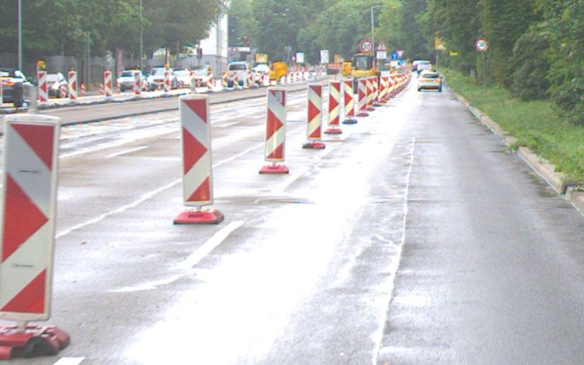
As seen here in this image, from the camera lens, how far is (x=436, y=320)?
15.8 metres

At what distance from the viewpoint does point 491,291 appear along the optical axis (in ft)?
57.7

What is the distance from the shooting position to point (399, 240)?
22.3 m

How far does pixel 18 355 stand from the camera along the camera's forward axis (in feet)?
44.3

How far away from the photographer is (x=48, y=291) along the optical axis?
13967mm

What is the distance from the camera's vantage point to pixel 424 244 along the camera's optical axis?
867 inches

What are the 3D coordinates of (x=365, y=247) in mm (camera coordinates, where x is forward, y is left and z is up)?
(21365, -598, -526)

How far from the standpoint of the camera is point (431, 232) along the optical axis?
23590mm

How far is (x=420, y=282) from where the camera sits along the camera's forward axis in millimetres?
18310

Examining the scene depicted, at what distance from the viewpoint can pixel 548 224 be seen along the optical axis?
81.4ft
